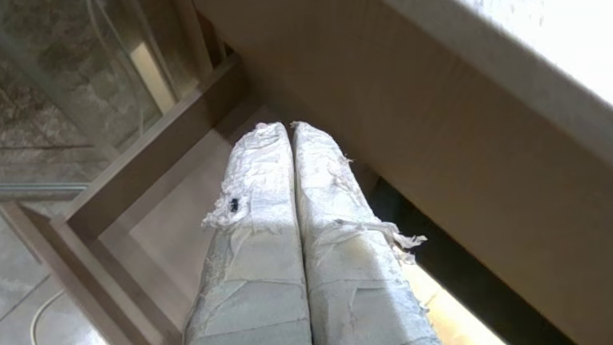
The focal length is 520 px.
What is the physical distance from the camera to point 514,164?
16.02 inches

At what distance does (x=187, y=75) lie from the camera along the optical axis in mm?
908

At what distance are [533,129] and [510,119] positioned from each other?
0.058 ft

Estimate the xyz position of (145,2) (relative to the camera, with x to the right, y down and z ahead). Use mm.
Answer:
(-225, -236, 701)

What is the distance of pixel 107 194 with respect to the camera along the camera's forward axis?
30.62 inches

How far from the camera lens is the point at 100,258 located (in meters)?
0.765

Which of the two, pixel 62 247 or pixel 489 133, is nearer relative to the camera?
pixel 489 133

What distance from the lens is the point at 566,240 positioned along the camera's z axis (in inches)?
17.45

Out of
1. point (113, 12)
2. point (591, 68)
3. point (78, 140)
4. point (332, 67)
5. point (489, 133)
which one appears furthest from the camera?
point (78, 140)

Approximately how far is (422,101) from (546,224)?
5.64 inches

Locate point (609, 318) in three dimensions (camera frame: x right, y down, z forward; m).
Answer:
(0.272, 0.133, 0.504)

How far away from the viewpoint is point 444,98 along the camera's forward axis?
408 millimetres

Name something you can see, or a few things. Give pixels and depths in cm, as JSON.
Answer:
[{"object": "open drawer", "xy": [179, 217], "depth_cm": 86.4}]

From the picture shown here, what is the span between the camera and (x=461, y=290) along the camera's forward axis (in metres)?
0.859

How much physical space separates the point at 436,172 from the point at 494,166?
0.352 ft

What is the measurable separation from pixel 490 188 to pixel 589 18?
0.668 feet

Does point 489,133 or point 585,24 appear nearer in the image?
point 585,24

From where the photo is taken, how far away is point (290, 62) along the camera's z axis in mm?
609
